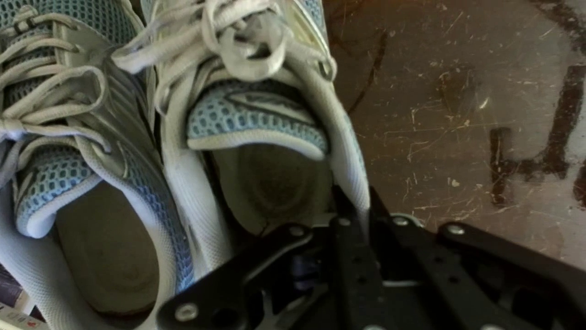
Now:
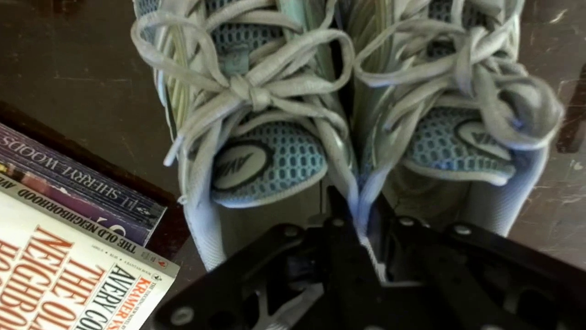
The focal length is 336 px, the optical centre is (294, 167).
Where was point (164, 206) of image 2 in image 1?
hidden
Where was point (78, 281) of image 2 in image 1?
out of view
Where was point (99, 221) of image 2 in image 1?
out of view
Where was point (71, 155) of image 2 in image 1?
out of view
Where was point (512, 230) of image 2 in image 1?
hidden
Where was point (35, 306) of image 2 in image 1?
out of view
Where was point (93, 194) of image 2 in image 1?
out of view
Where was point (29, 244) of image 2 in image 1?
out of view
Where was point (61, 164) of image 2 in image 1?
out of view
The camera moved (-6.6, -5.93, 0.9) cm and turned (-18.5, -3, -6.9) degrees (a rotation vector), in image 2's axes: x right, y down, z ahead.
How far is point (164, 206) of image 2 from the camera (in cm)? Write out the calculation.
Match in image 1: hidden, so can't triangulate
Depth ≈ 25.0 cm
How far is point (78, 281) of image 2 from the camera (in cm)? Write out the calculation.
Match in image 1: out of view, so can't triangulate
Depth ≈ 21.7 cm
